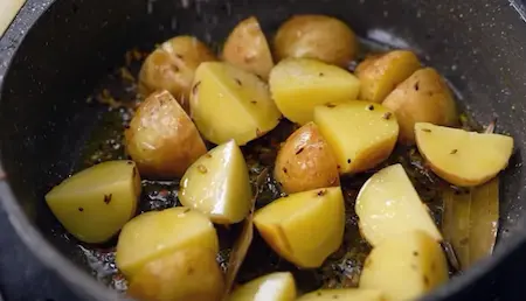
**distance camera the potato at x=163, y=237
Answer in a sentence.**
The potato at x=163, y=237 lies at roughly 19.7 inches from the camera.

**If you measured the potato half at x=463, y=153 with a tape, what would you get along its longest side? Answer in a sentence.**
Based on the photo, the length of the potato half at x=463, y=153 is estimated at 1.6 inches.

